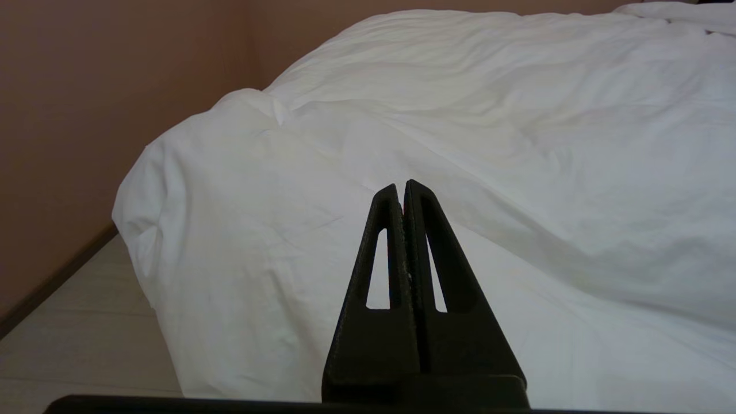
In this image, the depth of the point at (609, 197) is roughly 38.3 centimetres.
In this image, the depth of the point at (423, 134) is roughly 43.5 centimetres.
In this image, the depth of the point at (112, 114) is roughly 125.4 centimetres.
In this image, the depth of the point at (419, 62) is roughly 80.7 centimetres.
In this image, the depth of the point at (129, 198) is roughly 45.2 centimetres.
